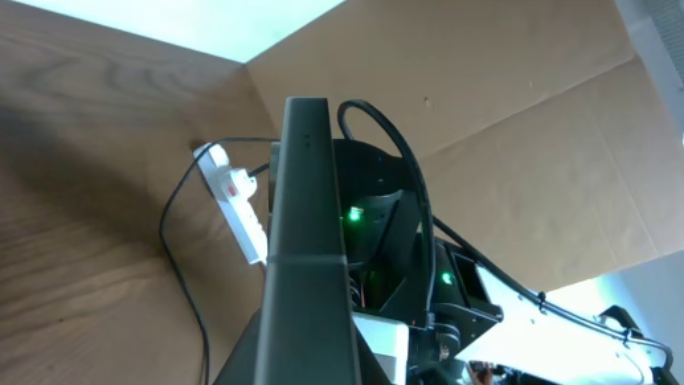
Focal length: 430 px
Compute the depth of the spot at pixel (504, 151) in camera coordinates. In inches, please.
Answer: I'd say 37.8 inches.
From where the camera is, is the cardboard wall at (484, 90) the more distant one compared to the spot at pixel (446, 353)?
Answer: Yes.
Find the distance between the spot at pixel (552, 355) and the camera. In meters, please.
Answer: The depth is 0.324 meters.
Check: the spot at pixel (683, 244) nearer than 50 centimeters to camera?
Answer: No.
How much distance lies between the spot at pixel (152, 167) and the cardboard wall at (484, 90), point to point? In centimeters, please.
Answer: Close to 70.2 centimeters.
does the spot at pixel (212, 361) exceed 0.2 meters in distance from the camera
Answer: Yes.
